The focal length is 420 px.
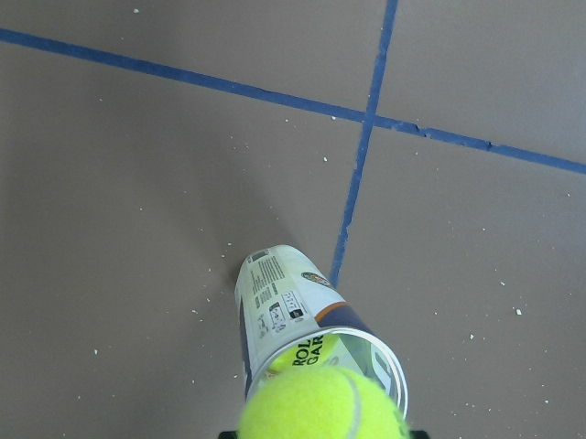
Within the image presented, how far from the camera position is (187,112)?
1.191ft

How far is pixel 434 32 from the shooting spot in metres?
0.39

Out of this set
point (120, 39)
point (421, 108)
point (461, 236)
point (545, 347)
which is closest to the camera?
point (120, 39)

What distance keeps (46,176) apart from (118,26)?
0.14 m

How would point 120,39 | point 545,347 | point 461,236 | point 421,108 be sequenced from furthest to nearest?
point 545,347, point 461,236, point 421,108, point 120,39

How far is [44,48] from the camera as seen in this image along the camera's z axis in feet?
1.11

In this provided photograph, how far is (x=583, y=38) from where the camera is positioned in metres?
0.41

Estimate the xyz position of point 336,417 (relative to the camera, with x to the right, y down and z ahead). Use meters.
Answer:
(0.015, 0.067, 0.145)

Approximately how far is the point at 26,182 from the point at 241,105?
190mm

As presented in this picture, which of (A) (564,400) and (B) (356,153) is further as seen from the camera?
(A) (564,400)

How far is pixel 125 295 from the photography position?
378 millimetres

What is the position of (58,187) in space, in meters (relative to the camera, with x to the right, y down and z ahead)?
(-0.197, -0.028, 0.356)

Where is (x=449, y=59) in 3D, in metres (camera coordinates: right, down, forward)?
(0.144, -0.149, 0.392)

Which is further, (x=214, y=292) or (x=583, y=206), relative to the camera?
(x=583, y=206)

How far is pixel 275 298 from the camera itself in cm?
24.6

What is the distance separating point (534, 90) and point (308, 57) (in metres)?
0.23

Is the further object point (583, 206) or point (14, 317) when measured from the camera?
point (583, 206)

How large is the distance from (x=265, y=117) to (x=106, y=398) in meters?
0.29

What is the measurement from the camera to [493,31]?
0.40 meters

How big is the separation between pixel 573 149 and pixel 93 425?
53.7 centimetres

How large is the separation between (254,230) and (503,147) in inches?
10.04

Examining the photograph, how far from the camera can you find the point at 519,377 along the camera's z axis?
0.46 m

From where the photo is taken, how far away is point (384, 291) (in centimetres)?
41.7
